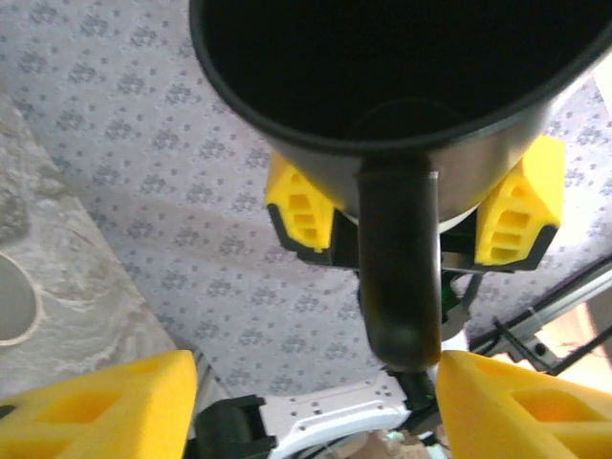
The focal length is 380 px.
Trimming one side off the image so that the handle is cut out, which side goes, the right or left? Right.
Suppose a depth sensor's output is colored so far things are bright and near things are dark. Which of the handle or the mug shows up brighter? The mug.
Imagine wiping the image blank with a sideways stroke beginning at the right border. Does the mug vanish ahead of the centre point? Yes.
Sorting items by how far they are from the camera, farthest first, does the mug come after the handle? No.
Where should a robot be, left or right of the handle, to pull it away from the side edge of the picture it's nearest? Left.
